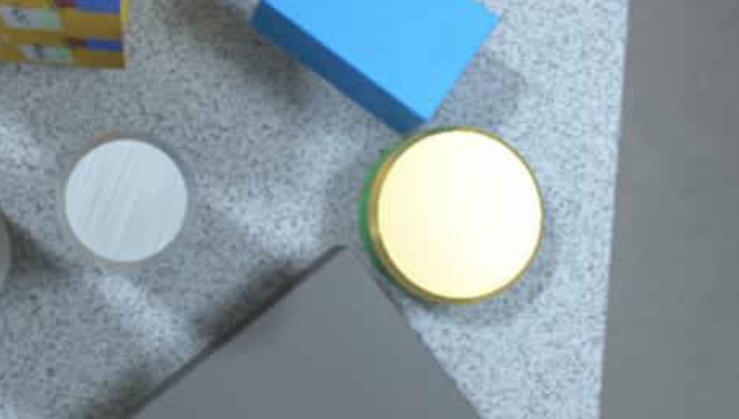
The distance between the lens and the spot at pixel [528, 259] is 56.3 cm.
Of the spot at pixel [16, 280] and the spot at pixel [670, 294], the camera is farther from the spot at pixel [670, 294].
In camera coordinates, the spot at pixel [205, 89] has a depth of 57.0 cm.
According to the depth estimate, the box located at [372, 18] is 52.6 cm from the camera.
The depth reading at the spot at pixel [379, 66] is 52.6 cm.
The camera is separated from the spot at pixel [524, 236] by 56.2 cm.
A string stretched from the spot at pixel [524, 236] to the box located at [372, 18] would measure 12.7 cm.
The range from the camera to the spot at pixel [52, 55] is 52.7 cm.
